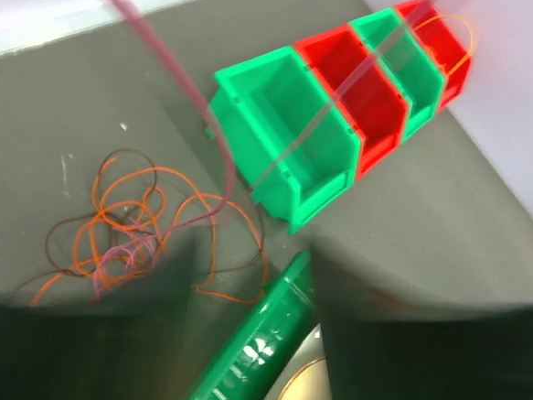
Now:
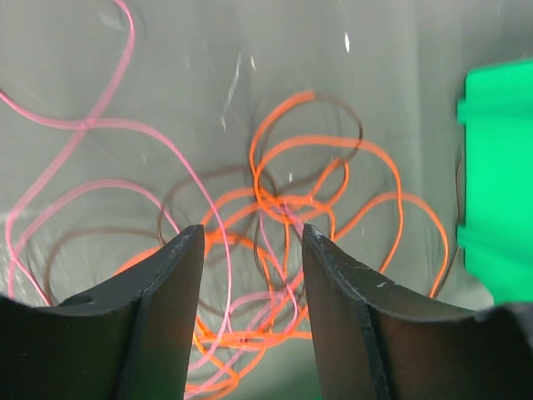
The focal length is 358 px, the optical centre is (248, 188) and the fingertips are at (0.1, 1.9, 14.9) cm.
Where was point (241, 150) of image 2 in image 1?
[86, 203]
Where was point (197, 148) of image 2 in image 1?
[55, 210]
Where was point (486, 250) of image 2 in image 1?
[269, 191]
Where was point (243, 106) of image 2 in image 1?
[77, 180]
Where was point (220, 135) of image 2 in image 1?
[67, 199]
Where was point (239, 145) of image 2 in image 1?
[83, 201]
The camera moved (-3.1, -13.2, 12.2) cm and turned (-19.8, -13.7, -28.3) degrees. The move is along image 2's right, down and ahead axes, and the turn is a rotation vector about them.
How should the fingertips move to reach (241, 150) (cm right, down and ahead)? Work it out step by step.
Match in image 1: (86, 203)
Lens distortion: small
With the camera's turn undone = (86, 203) rotated by (19.8, 13.7, 28.3) degrees = (212, 24)
Shift in y = 24 - 150 = -126 px
Pixels from centre = 24 - 188 = -164 px
Depth = (focal length * move down - pixels from centre * move ahead) / shift = (358 * (-13.2) - (-164) * 12.2) / (-126) = (-4725.6 - (-2000.8)) / (-126) = -2724.8 / (-126) = 21.6 cm
Right of the camera = (x - centre x) * depth / focal length = (241 - 248) * 21.6 / 358 = -0.4 cm
Down from the camera = (y - centre y) * depth / focal length = (150 - 188) * 21.6 / 358 = -2.3 cm
Offset = (right, down, depth) - fingertips = (-0.4, -2.3, 21.6) - (0.1, 1.9, 14.9) = (-0.5, -4.2, 6.7) cm
Is that point where the fingertips would close? no
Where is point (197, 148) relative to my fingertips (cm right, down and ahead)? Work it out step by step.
Match in image 1: (55, 210)
Lens distortion: small
With the camera's turn undone = (55, 210) rotated by (19.8, 13.7, 28.3) degrees = (184, 17)
Shift in y = 17 - 148 = -131 px
Pixels from centre = 17 - 188 = -171 px
Depth = (focal length * move down - pixels from centre * move ahead) / shift = (358 * (-13.2) - (-171) * 12.2) / (-131) = (-4725.6 - (-2086.2)) / (-131) = -2639.4 / (-131) = 20.1 cm
Right of the camera = (x - centre x) * depth / focal length = (197 - 248) * 20.1 / 358 = -2.9 cm
Down from the camera = (y - centre y) * depth / focal length = (148 - 188) * 20.1 / 358 = -2.2 cm
Offset = (right, down, depth) - fingertips = (-2.9, -2.2, 20.1) - (0.1, 1.9, 14.9) = (-3.0, -4.1, 5.2) cm
Is that point where the fingertips would close? no
